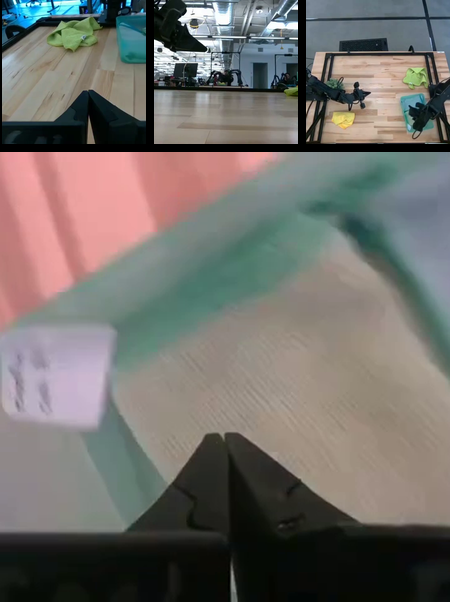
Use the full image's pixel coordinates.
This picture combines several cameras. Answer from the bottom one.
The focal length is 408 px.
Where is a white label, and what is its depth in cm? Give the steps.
Pixel: (56, 375)
Endpoints: (56, 325), (56, 425)
Apparent span = 425 - 325 = 100 px
True span ≈ 4.6 cm
Depth = focal length * true span / apparent span = 408 * 4.6 / 100 = 18.8 cm
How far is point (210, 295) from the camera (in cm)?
16.5
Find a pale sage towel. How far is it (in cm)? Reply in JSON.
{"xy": [341, 388], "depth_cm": 15.6}
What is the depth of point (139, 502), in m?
0.184
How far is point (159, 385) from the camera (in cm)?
17.5
